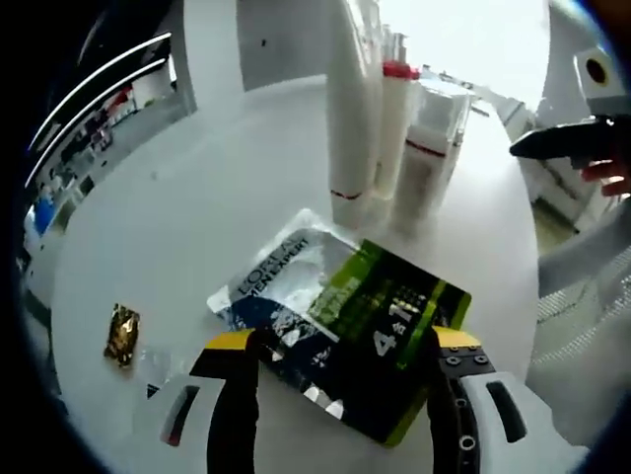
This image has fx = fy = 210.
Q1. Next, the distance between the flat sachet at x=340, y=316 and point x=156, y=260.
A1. 19.3 cm.

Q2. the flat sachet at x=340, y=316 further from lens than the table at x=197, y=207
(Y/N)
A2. N.

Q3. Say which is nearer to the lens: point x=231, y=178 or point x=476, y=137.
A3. Point x=231, y=178.

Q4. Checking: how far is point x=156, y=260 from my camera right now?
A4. 15.6 cm.

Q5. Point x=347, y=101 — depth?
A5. 9.6 cm.

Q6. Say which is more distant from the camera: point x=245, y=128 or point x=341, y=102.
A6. Point x=245, y=128.

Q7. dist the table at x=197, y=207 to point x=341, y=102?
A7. 19.7 cm.

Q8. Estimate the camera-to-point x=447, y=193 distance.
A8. 21.0 cm.

